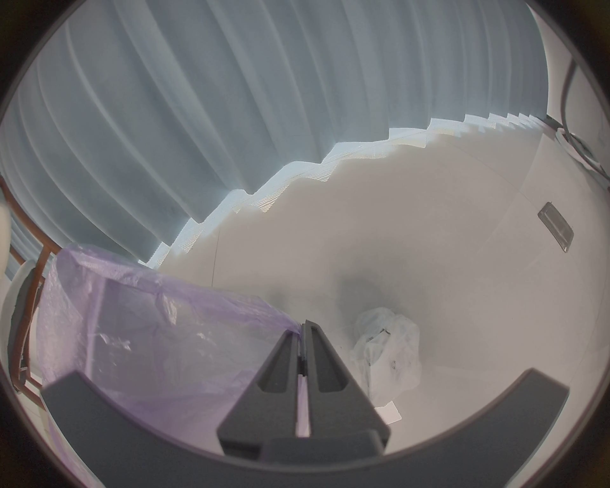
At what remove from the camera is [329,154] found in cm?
46.4

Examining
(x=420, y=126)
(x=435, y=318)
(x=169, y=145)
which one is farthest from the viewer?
(x=420, y=126)

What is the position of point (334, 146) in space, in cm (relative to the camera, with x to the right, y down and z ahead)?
(9.6, -31.3, 48.2)

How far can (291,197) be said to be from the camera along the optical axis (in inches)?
16.37

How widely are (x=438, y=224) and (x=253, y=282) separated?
36.3 centimetres

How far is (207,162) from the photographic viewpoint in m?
0.436

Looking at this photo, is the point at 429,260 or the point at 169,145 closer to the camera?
the point at 429,260

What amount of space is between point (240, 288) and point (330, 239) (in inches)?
8.04

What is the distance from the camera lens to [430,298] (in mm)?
189

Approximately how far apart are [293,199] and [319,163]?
0.154 metres

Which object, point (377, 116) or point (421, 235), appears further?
point (377, 116)

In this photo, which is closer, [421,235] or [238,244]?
[421,235]

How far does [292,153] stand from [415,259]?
1.448 feet

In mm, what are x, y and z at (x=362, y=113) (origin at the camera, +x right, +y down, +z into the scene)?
(165, -371, 383)

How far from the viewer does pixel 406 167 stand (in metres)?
0.346

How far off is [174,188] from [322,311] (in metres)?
0.511

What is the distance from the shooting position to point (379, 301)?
217mm

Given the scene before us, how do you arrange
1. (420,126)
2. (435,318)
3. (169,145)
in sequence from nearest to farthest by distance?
(435,318), (169,145), (420,126)

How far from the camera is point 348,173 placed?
0.390 m

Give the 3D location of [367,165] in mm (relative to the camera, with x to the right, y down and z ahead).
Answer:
(164, -202, 387)

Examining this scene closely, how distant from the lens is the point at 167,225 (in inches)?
18.96

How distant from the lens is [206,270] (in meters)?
0.386

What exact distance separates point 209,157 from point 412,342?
1.984 feet
